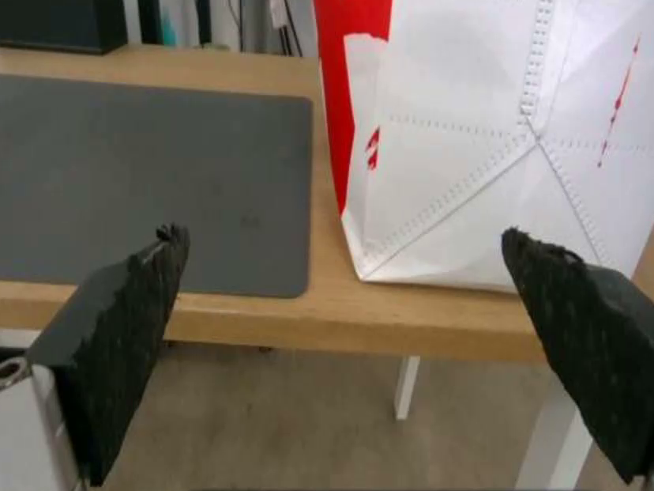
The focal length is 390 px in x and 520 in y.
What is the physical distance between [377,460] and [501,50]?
1075mm

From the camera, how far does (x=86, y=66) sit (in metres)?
0.67

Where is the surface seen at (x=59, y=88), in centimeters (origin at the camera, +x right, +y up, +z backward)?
(-40.2, 17.6, -56.4)

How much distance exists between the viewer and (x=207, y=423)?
1166 millimetres

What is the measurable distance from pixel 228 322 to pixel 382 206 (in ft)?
0.43

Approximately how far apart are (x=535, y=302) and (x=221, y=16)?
2023 millimetres

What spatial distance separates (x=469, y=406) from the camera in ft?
4.33

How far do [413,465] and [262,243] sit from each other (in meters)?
0.99

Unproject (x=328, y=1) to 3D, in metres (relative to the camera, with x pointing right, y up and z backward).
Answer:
(0.001, 0.127, -0.267)

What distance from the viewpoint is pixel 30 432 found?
2.46 inches

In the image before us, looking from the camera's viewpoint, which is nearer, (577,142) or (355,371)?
(577,142)

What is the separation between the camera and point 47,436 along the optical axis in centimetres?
6.3

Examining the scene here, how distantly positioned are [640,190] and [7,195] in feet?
1.74

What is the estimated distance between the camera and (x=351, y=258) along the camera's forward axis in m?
0.34

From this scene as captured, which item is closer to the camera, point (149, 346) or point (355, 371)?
point (149, 346)

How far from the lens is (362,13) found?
0.25 m

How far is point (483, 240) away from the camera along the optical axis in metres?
0.28

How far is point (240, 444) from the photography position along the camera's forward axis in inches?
44.47

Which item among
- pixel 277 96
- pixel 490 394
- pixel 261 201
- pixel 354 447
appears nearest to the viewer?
pixel 261 201

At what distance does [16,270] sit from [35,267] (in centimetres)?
1.4

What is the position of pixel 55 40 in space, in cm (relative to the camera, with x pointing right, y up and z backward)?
(-51.6, 29.2, -71.1)

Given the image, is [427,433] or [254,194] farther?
[427,433]

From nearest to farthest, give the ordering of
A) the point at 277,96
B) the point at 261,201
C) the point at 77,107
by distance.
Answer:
1. the point at 261,201
2. the point at 77,107
3. the point at 277,96
